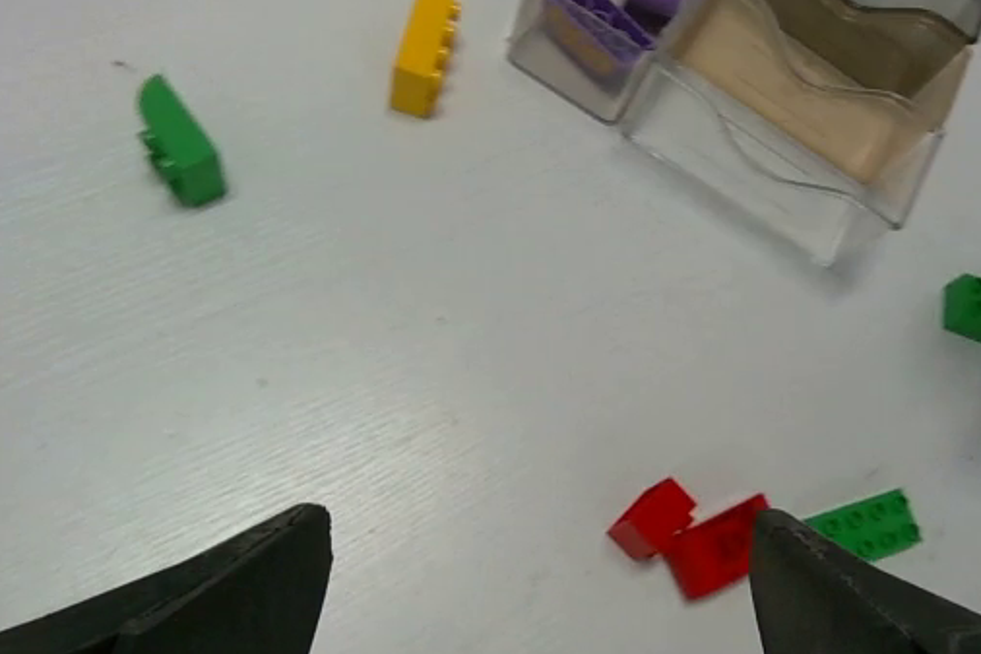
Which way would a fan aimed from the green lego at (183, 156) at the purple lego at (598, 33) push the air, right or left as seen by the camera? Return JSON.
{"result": "right"}
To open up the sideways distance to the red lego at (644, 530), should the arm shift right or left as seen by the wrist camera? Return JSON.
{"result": "left"}
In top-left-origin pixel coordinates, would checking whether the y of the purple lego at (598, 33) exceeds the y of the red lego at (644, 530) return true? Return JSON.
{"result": "no"}
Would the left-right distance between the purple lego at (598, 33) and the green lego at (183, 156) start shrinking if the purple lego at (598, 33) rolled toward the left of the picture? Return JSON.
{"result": "yes"}
